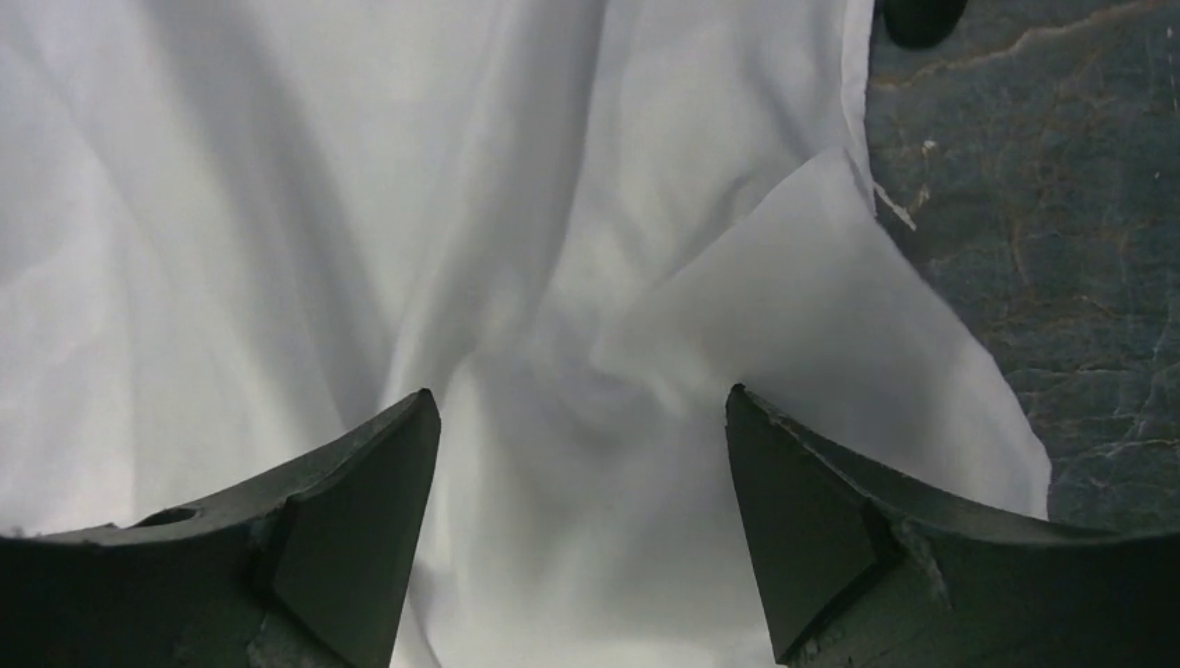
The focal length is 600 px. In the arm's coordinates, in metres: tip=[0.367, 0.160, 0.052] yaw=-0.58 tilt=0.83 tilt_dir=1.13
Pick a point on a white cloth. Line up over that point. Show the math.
White cloth: pixel (509, 202)
Spot straight below the gripper: (600, 381)
Offset right in the picture ≈ -0.027 m
Offset up in the picture ≈ 0.056 m
Picture right, in the arm's axes = (cos(yaw), sin(yaw)) = (cos(-0.58), sin(-0.58)) = (0.836, -0.548)
Picture up, in the arm's axes = (-sin(yaw), cos(yaw)) = (0.548, 0.836)
Move = offset right * picture right + offset up * picture up = -0.027 * (0.836, -0.548) + 0.056 * (0.548, 0.836) = (0.008, 0.062) m
Goal = tip + move = (0.367, 0.160) + (0.008, 0.062) = (0.375, 0.222) m
Distance to move = sqrt(0.008^2 + 0.062^2) = 0.063 m
Already lined up (within 0.02 m)? 0.063 >= 0.02, so no
